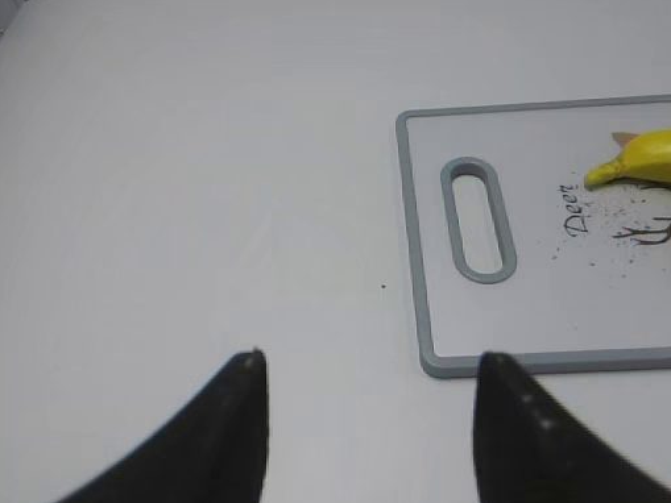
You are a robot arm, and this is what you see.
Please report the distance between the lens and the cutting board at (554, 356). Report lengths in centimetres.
36.9
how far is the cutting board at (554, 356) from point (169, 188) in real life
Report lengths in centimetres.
29.6
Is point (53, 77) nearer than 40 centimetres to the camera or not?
no
